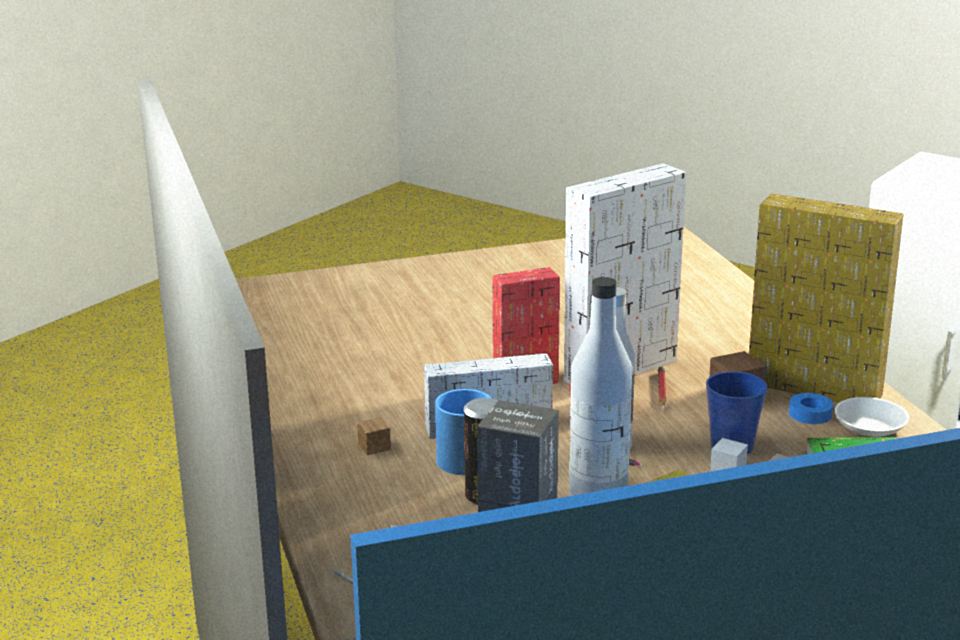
Work out how far the cube at [374, 436] is from the box at [527, 315]. Give it in centimetres. A rough figure will do. Say it as you would aloud.
Answer:
thirty centimetres
distance camera the spot at [721, 417]
Give it in centimetres. A rough figure will do. Say it as you would aloud.
Answer:
one hundred ninety-five centimetres
Work out which of the cube at [374, 436] and the spot at [716, 472] is closer to the camera.
Answer:
the spot at [716, 472]
Which would the camera see as farther away: the spot at [870, 321] or the spot at [236, 270]?
Answer:
the spot at [236, 270]
Looking at this photo, what's the depth of the box at [527, 315]? Give it in centimetres. A rough figure will do. Say it as you would aloud.
Answer:
two hundred twelve centimetres
What is the distance between the camera and the spot at [111, 171]? Give it in centimetres. A rough figure will do. Say it as you would aloud.
Answer:
four hundred twenty-three centimetres
